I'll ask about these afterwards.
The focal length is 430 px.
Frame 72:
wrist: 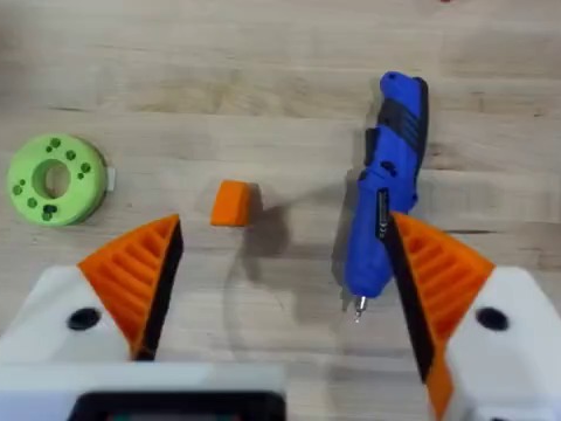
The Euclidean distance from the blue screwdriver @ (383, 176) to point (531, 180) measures 15 cm.
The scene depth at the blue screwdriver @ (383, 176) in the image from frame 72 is 38 cm.
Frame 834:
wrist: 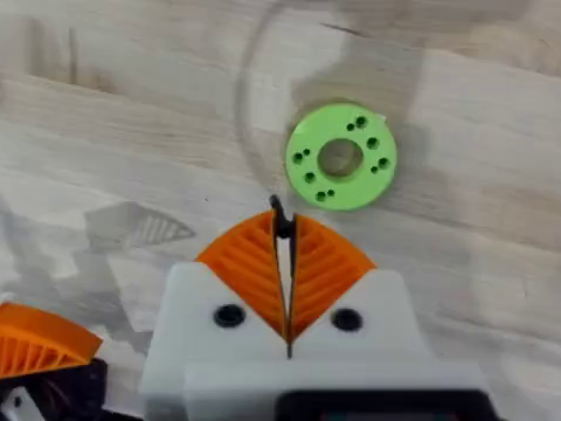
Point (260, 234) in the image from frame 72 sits 42 cm from the camera.
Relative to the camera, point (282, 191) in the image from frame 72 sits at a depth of 42 cm.
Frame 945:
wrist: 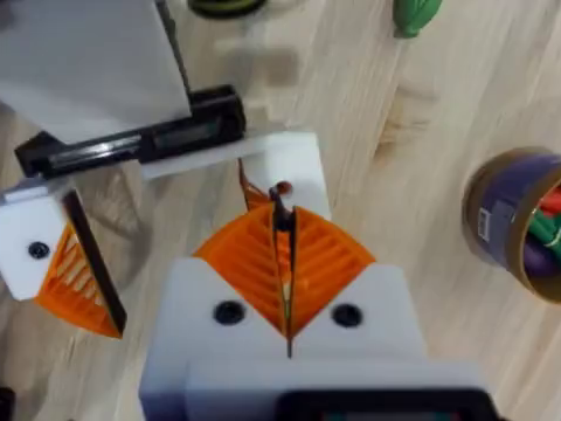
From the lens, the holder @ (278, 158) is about 22 cm away.
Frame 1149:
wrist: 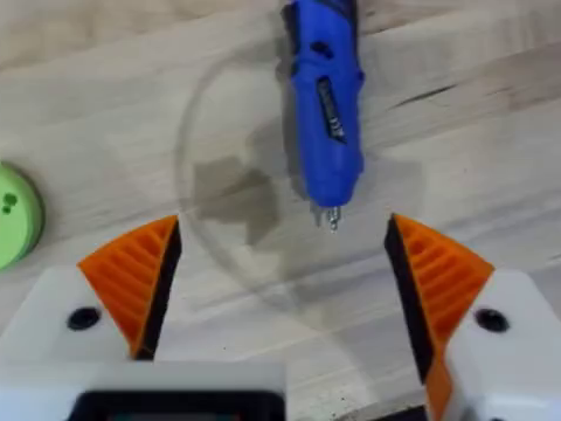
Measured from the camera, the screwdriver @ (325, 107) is 31 cm away.
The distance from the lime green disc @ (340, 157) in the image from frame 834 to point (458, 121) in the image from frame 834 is 10 cm.
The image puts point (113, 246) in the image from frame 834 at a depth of 42 cm.
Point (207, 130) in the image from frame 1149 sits 34 cm from the camera.
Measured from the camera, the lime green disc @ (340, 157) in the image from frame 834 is 36 cm away.
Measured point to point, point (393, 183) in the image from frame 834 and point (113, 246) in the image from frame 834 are 27 cm apart.
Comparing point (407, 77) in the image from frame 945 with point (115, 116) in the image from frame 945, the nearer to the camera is point (115, 116) in the image from frame 945.
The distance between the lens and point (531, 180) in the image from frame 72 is 41 cm.
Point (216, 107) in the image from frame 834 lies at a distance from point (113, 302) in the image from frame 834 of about 23 cm.
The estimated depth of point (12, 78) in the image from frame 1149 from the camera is 33 cm.
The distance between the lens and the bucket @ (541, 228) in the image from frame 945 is 40 cm.
